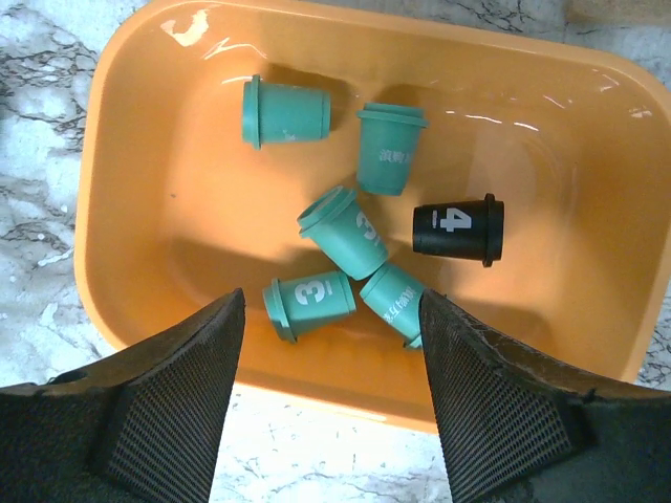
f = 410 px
Operator: whether the surface at (x=654, y=238) is farther from the viewer than the surface at (x=168, y=243)
A: Yes
B: No
Robot: B
Operator: Under 10 cm from the camera, the surface at (x=241, y=215)?
A: No
B: Yes
Robot: A
Operator: Depth-wise, how much farther is the surface at (x=118, y=233) than the surface at (x=649, y=89)?
A: 6.6 cm
B: 4.4 cm
Robot: B
Operator: For this image, determine the depth of the surface at (x=388, y=20).
A: 15.7 cm
B: 34.1 cm
C: 74.0 cm
Robot: A
Operator: camera to the surface at (x=219, y=69) distance pls
A: 21.6 cm
B: 47.4 cm
C: 9.9 cm
Robot: A
Operator: How long would a straight line from the surface at (x=219, y=69) to the surface at (x=168, y=243) be?
A: 9.9 cm
B: 4.9 cm
C: 20.1 cm
D: 40.5 cm
Robot: A
